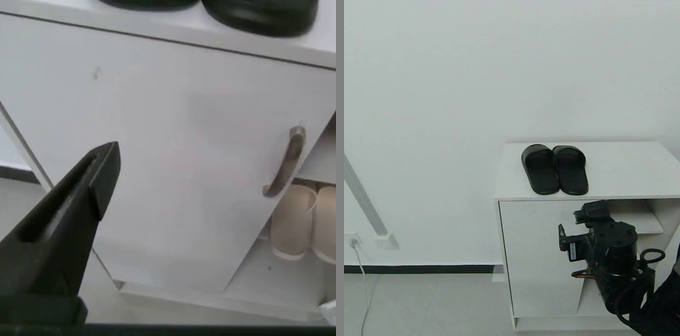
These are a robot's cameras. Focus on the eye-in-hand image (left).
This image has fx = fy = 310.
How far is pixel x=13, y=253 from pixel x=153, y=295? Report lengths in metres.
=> 0.862
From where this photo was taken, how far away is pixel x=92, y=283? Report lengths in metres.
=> 0.903
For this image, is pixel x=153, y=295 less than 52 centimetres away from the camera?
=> No.
